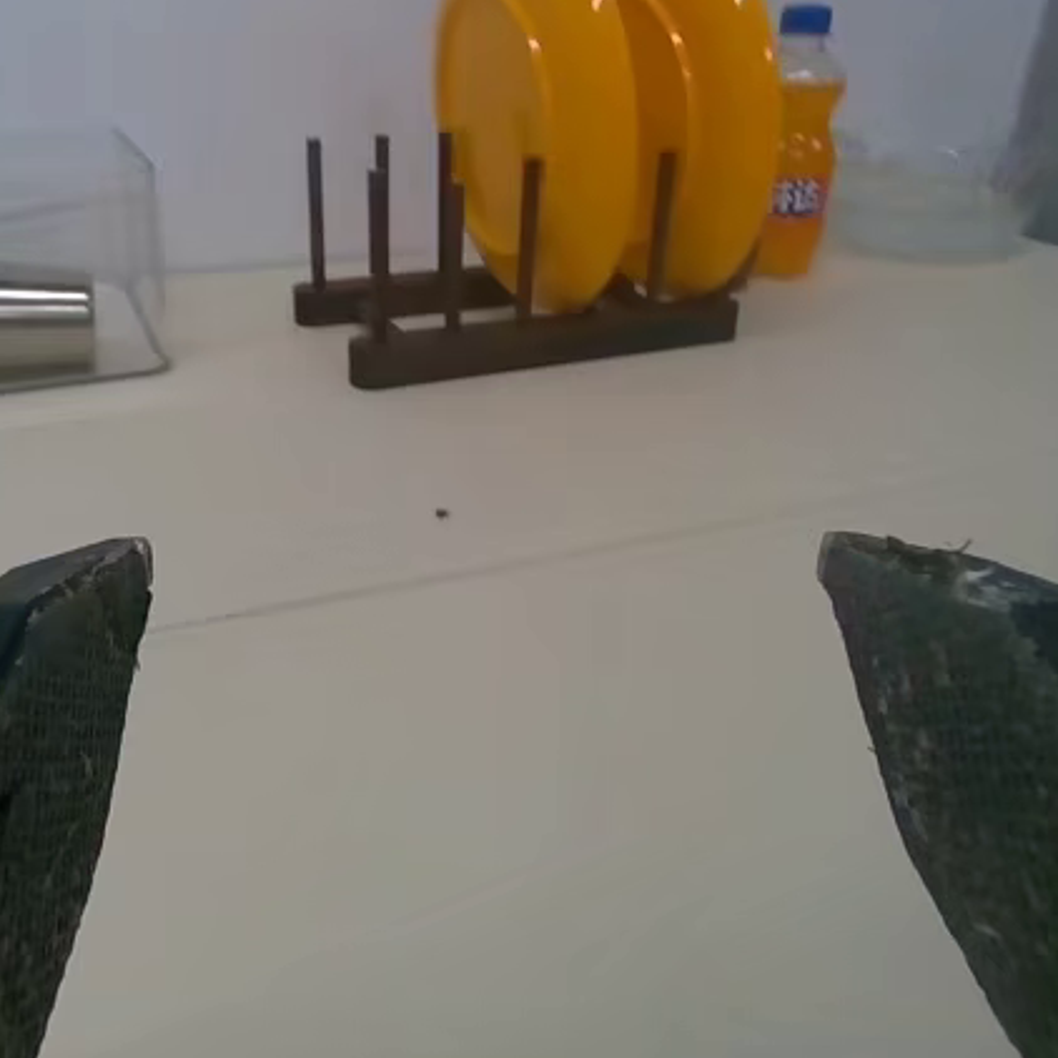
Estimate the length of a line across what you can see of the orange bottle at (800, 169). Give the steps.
True span ≈ 15.3 cm
Edges: (790, 276), (817, 6)
Span in the image = √((817 - 790)² + (276 - 6)²) = 271 px
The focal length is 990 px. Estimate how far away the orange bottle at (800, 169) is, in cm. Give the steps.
Distance from the camera = focal length · true span / span in the image = 990 · 15.3 / 271 = 55.9 cm
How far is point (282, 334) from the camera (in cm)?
51.6
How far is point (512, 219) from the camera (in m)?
0.477
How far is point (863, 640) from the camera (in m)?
0.094
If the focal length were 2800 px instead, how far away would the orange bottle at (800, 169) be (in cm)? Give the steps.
Distance from the camera = focal length · true span / span in the image = 2800 · 15.3 / 271 = 158.1 cm
